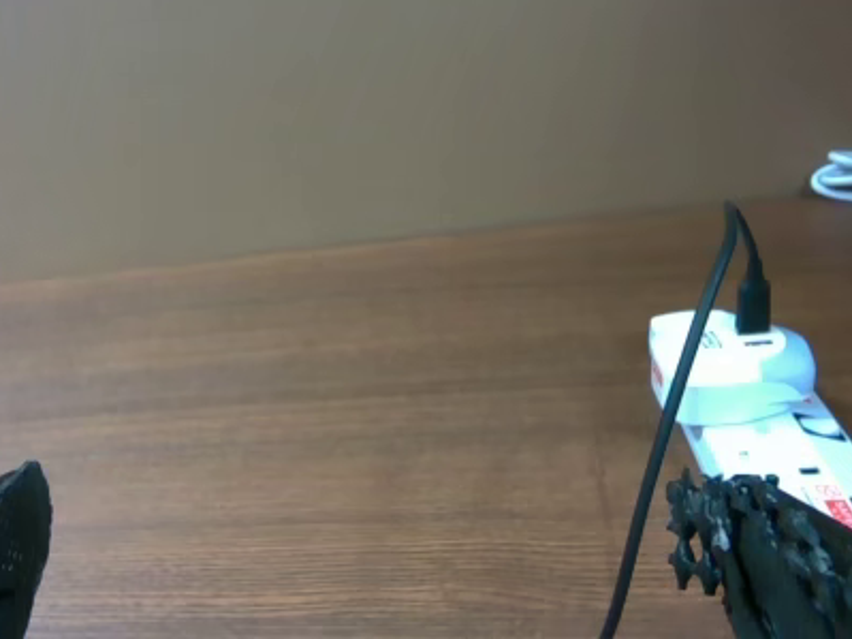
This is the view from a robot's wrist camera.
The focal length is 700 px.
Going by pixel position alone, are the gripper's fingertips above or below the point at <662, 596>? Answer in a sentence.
The gripper's fingertips appear above the point at <662, 596> in the 2D image.
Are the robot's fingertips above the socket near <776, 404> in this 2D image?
No.
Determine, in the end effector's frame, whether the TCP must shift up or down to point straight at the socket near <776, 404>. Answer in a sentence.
Move down.
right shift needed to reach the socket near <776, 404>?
Yes.
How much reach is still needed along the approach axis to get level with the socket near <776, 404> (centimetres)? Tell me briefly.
Approximately 19.0 centimeters.
